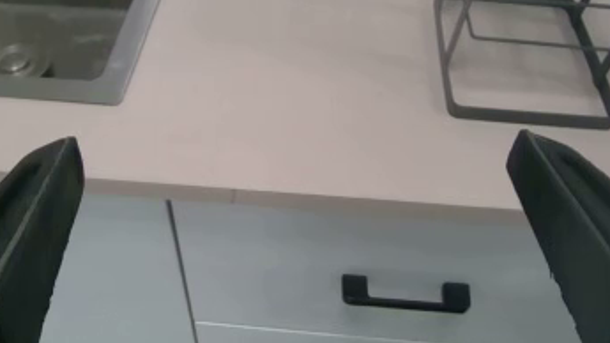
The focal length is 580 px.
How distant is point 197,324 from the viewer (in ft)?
1.736

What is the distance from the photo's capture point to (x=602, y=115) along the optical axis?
0.442 metres

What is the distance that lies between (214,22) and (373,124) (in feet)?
0.549

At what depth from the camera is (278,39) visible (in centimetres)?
47.1

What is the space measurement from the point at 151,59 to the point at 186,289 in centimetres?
19.0

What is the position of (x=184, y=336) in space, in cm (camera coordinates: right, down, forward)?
(-12.0, 16.4, 56.0)

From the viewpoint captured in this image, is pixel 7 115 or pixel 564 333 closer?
pixel 7 115

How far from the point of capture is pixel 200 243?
1.357ft

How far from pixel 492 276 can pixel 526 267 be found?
25mm

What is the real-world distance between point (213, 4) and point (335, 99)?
15.3 centimetres

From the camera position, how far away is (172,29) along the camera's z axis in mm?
469

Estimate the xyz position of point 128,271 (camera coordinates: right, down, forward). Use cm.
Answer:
(-14.3, 8.0, 45.3)

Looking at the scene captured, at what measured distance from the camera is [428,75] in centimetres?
45.9

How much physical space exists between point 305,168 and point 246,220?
53 millimetres

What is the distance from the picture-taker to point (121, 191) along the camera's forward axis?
369mm

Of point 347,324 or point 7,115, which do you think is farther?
point 347,324

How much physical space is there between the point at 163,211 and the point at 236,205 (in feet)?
0.167

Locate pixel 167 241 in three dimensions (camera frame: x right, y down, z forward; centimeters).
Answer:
(-10.2, 5.1, 41.6)

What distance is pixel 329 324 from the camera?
20.32 inches

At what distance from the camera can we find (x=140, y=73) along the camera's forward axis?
43.0 cm
